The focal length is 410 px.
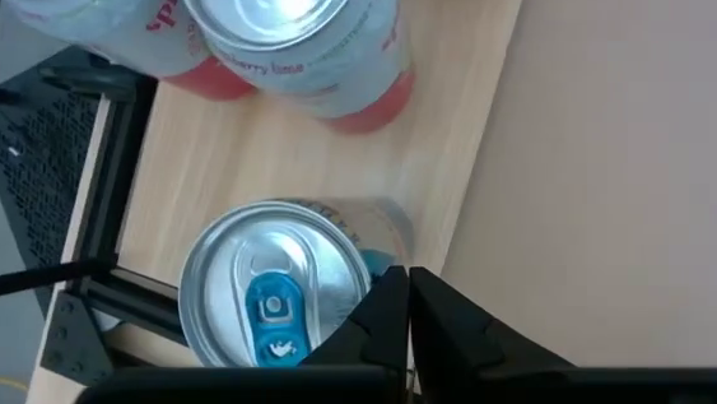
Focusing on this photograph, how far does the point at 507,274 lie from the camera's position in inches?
10.08

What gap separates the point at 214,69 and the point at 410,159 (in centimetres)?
10.6

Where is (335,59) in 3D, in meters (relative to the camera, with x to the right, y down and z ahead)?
(-0.007, -0.042, 0.123)

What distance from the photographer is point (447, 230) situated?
0.216m

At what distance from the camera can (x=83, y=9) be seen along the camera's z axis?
136mm

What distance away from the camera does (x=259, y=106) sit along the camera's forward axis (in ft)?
0.792

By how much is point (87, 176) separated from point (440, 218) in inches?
9.68

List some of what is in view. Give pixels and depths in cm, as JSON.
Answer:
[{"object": "slim blue can", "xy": [274, 303], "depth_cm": 10.1}]

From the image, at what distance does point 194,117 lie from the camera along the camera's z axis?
25.2cm

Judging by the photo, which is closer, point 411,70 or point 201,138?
point 411,70

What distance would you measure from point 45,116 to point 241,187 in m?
0.579

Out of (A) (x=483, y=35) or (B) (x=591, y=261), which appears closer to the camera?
(A) (x=483, y=35)

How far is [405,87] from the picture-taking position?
0.196m

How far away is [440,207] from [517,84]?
0.343ft

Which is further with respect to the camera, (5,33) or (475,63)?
(5,33)

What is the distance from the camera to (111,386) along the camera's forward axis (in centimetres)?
3.5

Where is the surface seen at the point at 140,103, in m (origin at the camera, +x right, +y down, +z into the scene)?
(-0.150, -0.068, 0.288)

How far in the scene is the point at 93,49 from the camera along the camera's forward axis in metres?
0.156
